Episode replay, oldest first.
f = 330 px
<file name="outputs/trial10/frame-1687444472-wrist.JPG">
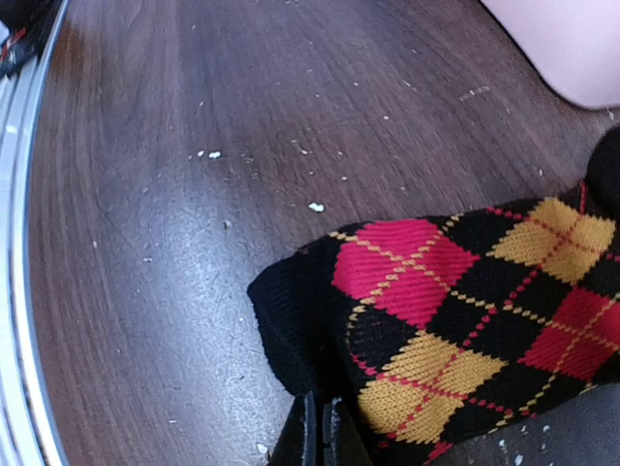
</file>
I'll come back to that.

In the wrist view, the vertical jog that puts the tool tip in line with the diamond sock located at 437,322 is 1 inch up.
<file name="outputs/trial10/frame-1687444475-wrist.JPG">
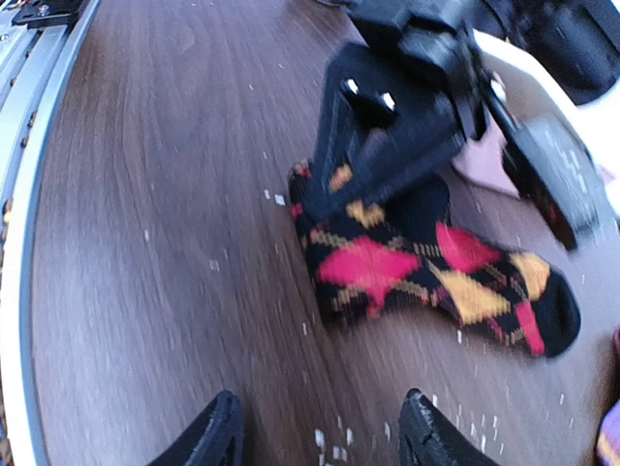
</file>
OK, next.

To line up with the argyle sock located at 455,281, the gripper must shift right.
